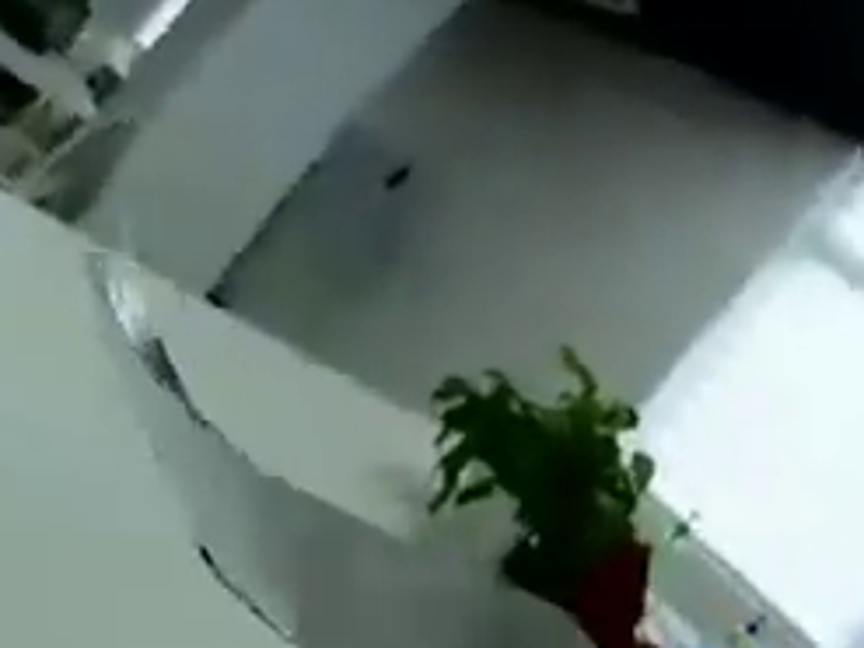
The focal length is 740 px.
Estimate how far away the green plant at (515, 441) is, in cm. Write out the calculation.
True size ≈ 37.9 cm
Opposite edges: (450, 380), (625, 545)
Size in the image = sqrt((625 - 450)^2 + (545 - 380)^2) = 241 px
Depth = focal length * true size / size in the image = 740 * 37.9 / 241 = 116.4 cm
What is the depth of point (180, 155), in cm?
267.8
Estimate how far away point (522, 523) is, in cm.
109.6
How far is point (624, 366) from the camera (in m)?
2.775
